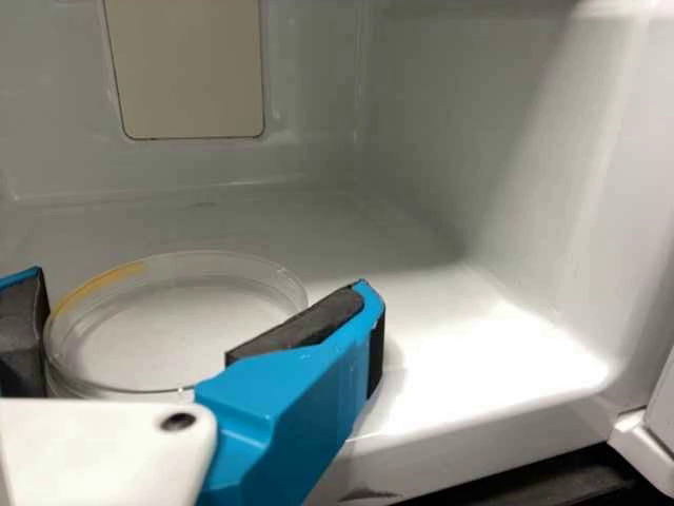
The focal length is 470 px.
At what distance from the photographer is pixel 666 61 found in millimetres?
153

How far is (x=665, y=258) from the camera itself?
0.535 feet
